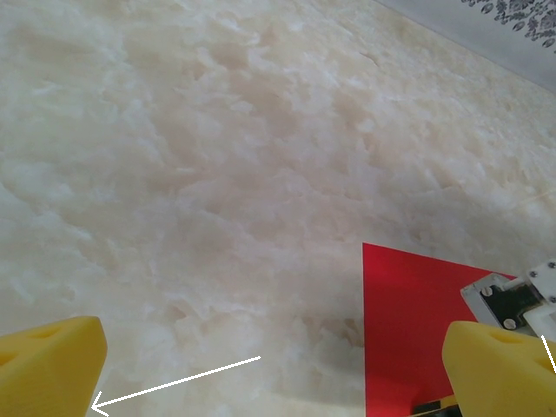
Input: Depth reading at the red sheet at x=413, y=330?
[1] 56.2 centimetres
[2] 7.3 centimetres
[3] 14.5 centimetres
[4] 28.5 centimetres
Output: 4
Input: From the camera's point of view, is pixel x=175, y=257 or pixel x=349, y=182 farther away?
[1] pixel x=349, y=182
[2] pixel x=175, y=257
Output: 1
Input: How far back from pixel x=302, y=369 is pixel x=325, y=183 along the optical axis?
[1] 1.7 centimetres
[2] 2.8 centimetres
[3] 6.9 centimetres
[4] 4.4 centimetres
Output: 3
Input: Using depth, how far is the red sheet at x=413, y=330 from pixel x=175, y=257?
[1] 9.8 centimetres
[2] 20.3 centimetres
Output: 2
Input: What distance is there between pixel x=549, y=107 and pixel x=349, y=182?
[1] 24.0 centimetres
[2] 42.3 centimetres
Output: 2
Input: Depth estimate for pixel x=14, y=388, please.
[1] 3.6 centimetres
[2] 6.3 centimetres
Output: 2
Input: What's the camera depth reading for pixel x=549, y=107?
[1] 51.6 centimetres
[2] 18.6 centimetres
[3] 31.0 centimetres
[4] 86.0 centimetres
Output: 1
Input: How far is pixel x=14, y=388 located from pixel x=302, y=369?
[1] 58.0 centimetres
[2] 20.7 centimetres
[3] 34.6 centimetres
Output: 2
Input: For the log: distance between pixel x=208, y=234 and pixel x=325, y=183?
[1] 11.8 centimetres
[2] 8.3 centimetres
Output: 1
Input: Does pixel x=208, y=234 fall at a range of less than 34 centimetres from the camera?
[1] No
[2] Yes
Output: 2
